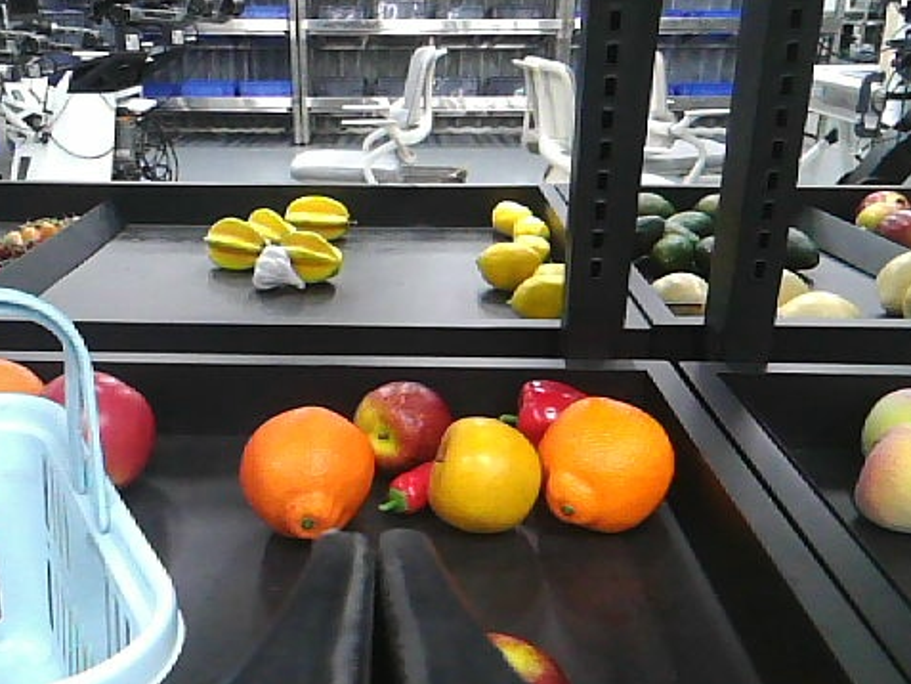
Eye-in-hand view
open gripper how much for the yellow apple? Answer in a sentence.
The physical width of the yellow apple comes out to 0.072 m.
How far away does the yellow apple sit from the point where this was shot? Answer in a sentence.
The photo places the yellow apple at a depth of 0.633 m.
